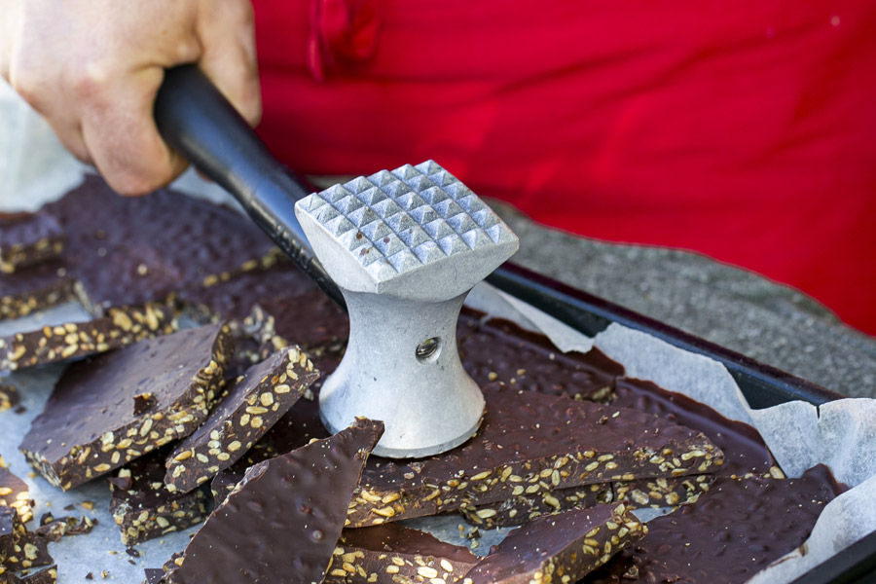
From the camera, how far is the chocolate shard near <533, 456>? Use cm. Around 39.7 cm.
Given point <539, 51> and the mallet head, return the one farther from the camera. Point <539, 51>.
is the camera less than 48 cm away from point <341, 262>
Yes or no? Yes.
